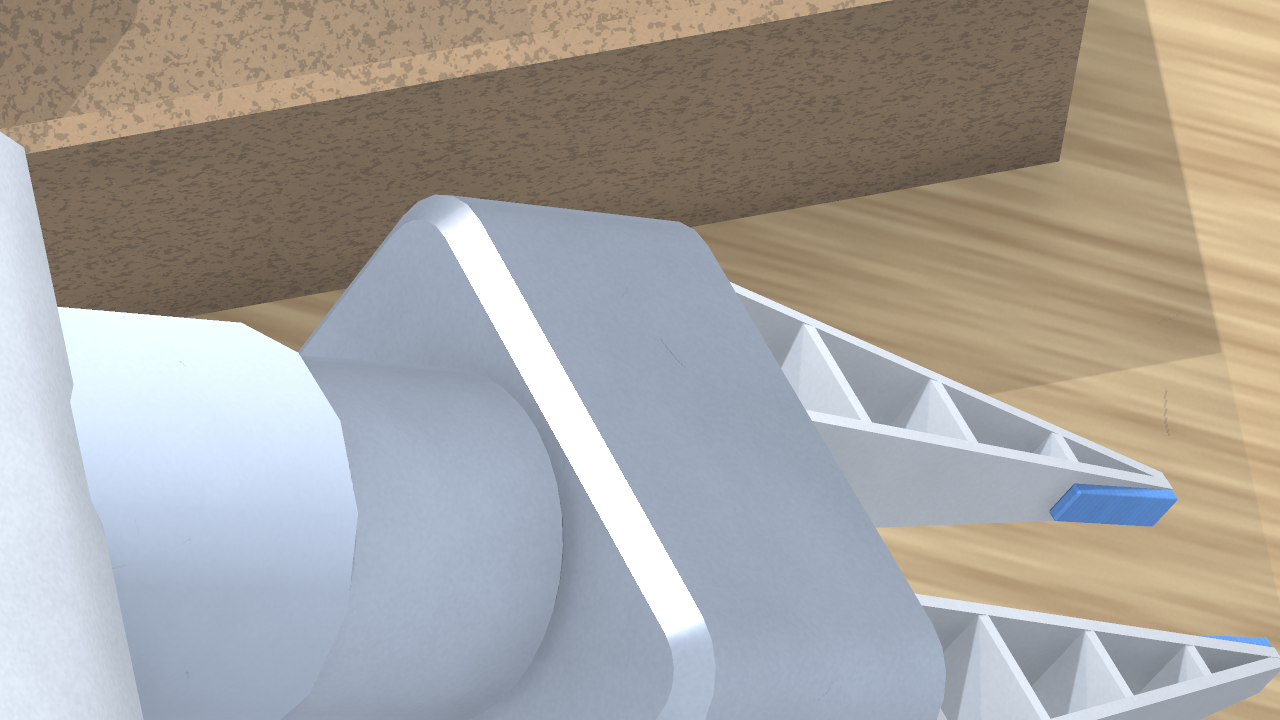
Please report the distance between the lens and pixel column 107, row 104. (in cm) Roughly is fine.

101 centimetres.

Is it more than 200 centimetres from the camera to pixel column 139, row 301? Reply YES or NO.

NO.

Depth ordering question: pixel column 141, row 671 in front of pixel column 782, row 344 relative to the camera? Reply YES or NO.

YES.

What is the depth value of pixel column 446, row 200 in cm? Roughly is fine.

69 centimetres.

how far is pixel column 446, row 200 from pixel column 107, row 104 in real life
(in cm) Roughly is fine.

33 centimetres.

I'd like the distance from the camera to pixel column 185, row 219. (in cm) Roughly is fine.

93 centimetres.

